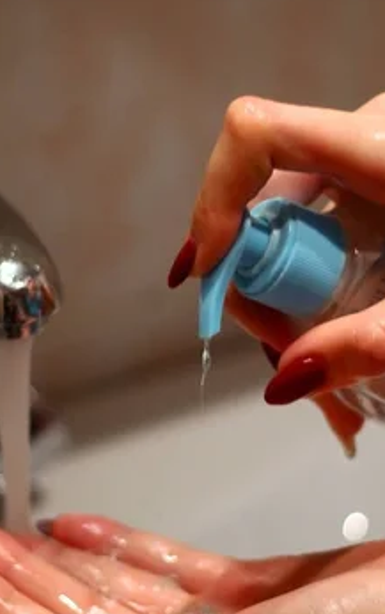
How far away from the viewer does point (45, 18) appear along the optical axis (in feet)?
1.82

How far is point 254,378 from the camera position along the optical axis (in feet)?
2.29

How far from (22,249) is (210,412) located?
289mm

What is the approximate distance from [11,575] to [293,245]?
178mm

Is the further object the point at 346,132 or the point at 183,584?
the point at 183,584

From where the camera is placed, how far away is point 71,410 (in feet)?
2.17

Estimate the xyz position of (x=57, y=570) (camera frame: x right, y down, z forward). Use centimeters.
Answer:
(-5, 10, 45)

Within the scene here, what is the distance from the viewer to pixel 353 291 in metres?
0.38

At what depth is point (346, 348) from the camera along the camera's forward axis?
328mm

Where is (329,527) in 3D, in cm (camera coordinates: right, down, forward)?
(7, 12, 61)

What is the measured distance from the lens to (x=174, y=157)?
0.65 meters

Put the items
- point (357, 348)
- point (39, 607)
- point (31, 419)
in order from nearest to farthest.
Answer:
point (357, 348) → point (39, 607) → point (31, 419)

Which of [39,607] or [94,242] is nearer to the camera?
[39,607]

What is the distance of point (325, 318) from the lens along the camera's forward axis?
38cm

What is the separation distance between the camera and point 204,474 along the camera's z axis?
61 cm

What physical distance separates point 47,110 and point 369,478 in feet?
0.85

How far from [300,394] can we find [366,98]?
0.42 metres

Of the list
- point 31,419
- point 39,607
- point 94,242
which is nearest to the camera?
point 39,607

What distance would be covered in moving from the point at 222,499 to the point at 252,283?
257 millimetres

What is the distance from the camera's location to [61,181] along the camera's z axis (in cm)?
61

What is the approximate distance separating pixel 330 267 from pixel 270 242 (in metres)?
0.02

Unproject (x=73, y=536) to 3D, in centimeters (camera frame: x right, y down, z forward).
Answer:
(-5, 9, 47)
